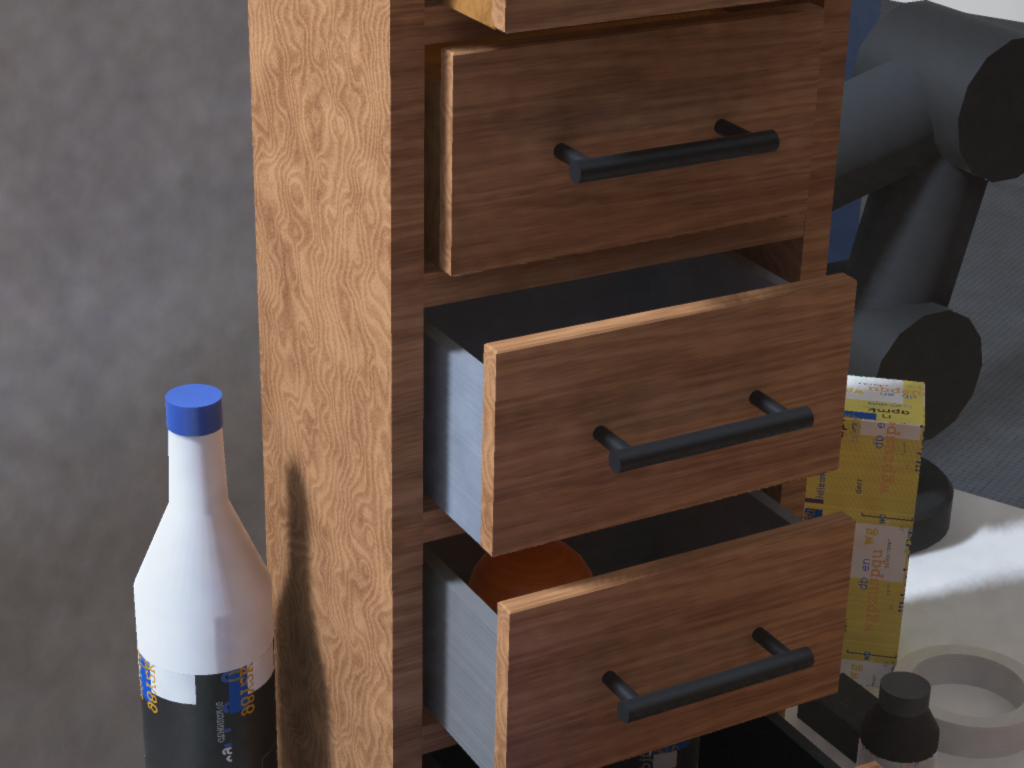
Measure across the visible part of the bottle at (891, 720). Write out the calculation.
Physical size ≈ 4.3 cm
Edges: (863, 717), (937, 725)
Size in the image = sqrt((937 - 863)^2 + (725 - 717)^2) = 74 px
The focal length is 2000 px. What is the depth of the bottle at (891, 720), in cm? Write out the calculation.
Depth = focal length * physical size / size in the image = 2000 * 4.3 / 74 = 116.2 cm
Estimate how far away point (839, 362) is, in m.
1.028
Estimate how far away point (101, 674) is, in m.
1.578
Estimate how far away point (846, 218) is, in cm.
278.6
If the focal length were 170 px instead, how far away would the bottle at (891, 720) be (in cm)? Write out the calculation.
Depth = focal length * physical size / size in the image = 170 * 4.3 / 74 = 9.9 cm
